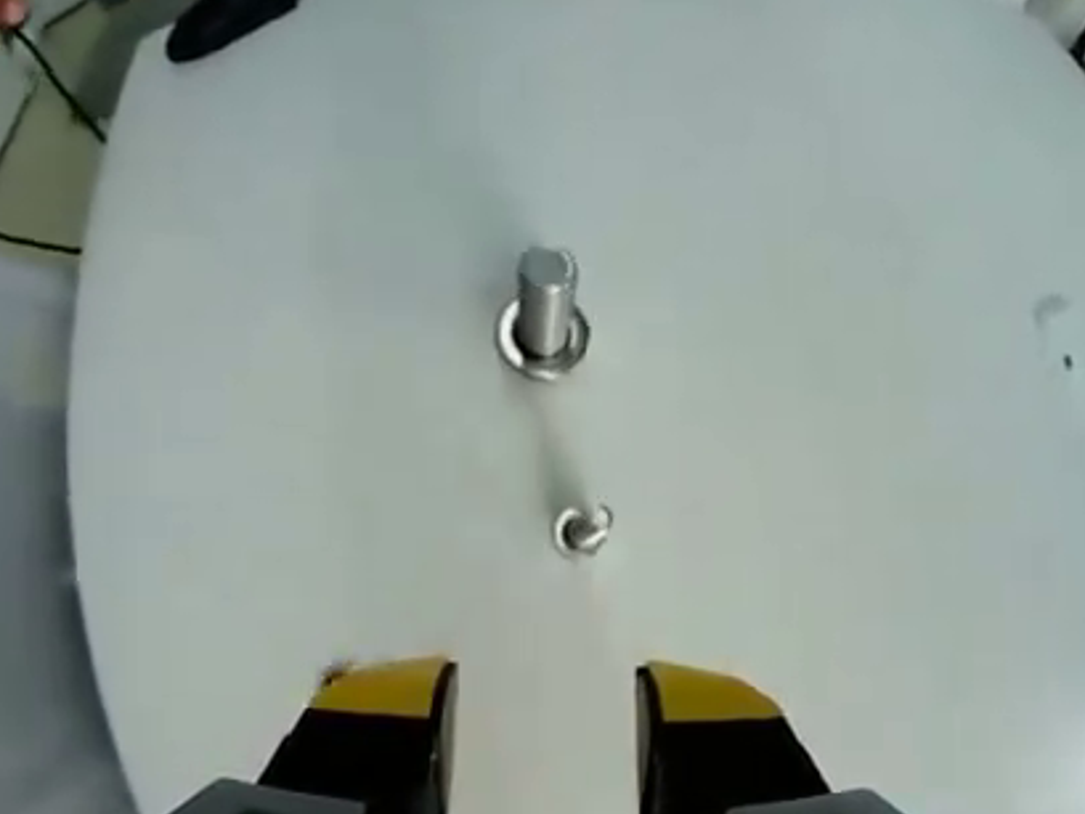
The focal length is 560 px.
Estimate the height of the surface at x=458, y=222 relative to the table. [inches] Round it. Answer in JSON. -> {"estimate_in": 0}
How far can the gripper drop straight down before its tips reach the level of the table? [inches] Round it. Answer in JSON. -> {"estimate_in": 3}
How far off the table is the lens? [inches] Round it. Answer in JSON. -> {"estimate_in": 9}
